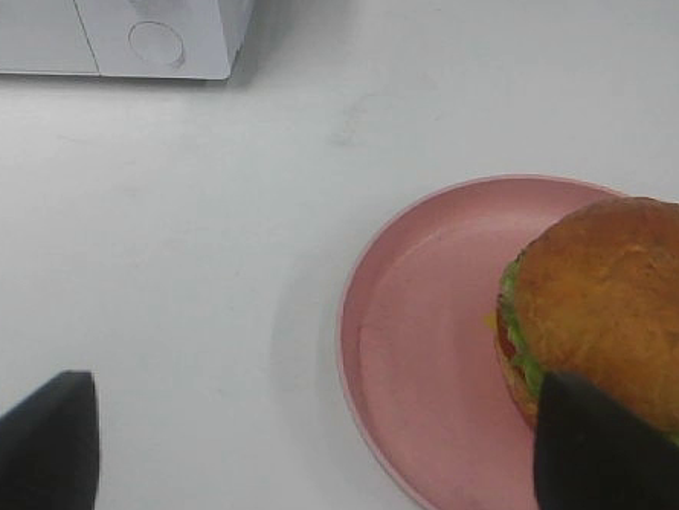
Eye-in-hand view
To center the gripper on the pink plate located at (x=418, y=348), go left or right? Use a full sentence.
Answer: To reach the pink plate located at (x=418, y=348), the hand has to go right.
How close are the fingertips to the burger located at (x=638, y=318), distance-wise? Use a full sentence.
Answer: The burger located at (x=638, y=318) is located 222 mm from the end effector's fingertips.
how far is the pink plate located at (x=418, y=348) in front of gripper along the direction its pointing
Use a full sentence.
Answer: The approach-axis offset between the TCP and the pink plate located at (x=418, y=348) is 247 mm.
